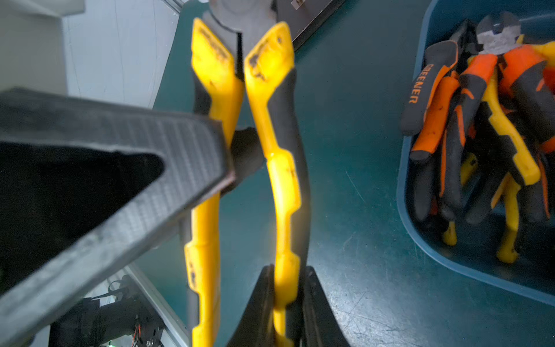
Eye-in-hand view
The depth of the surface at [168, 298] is 390 mm.
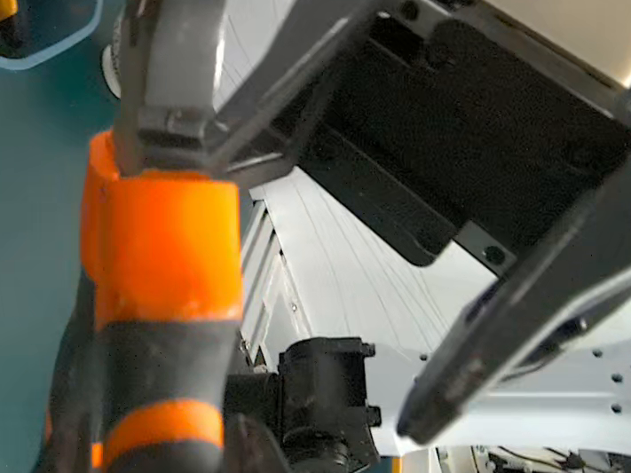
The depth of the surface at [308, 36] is 158 mm.
